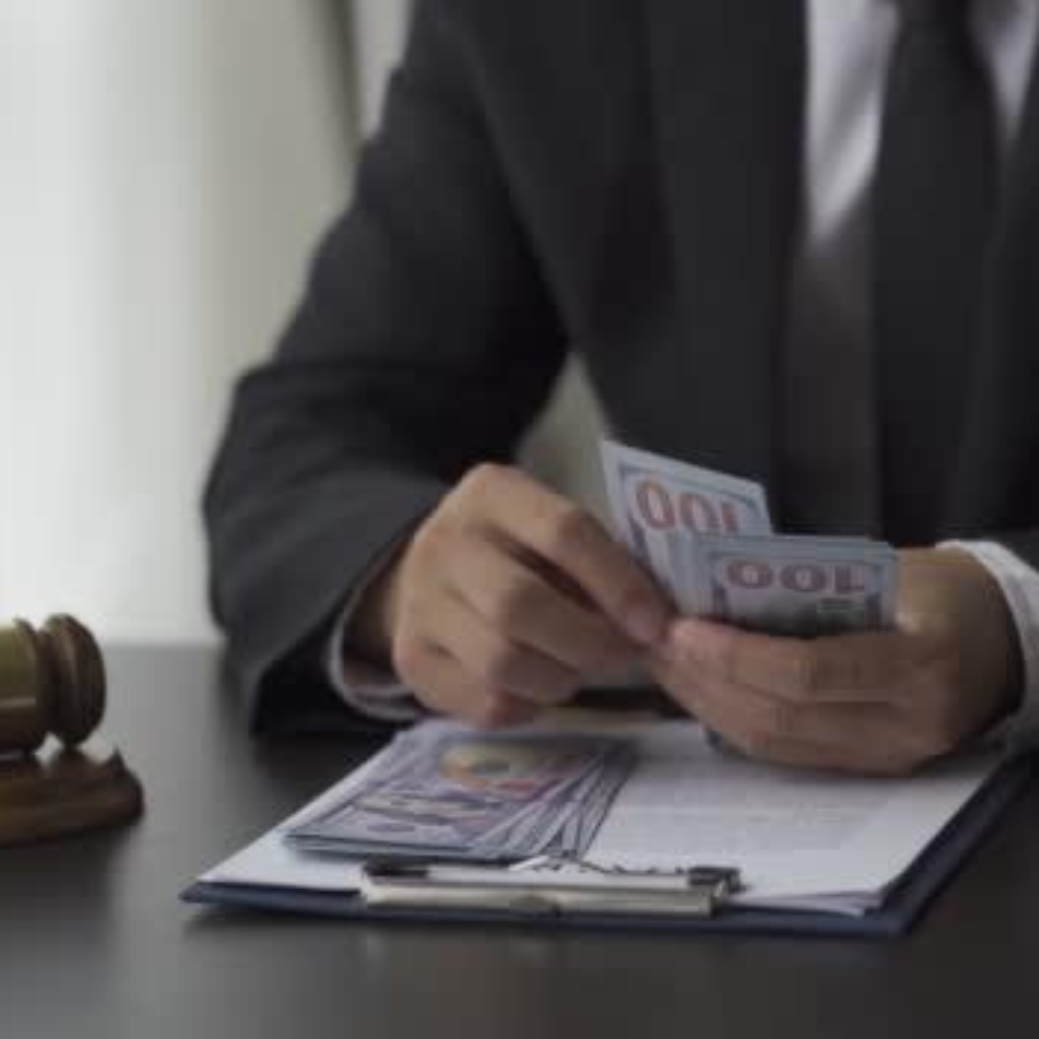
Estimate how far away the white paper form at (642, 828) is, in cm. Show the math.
Edges: (192, 888), (1007, 753)
Physical size ≈ 27.3 cm
Size in the image = √((1007 − 192)² + (888 − 753)²) = 826 px
Focal length ≈ 4750 px
Distance = focal length × physical size ÷ size in the image = 4750 × 27.3 ÷ 826 = 157.0 cm
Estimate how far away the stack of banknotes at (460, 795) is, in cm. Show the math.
Edges: (290, 826), (594, 835)
Physical size ≈ 10.3 cm
Size in the image = √((594 − 290)² + (835 − 826)²) = 304 px
Distance = focal length × physical size ÷ size in the image = 4750 × 10.3 ÷ 304 = 160.9 cm
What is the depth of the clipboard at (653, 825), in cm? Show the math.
Edges: (187, 899), (1007, 762)
Physical size ≈ 26.2 cm
Size in the image = √((1007 − 187)² + (899 − 762)²) = 831 px
Distance = focal length × physical size ÷ size in the image = 4750 × 26.2 ÷ 831 = 149.8 cm
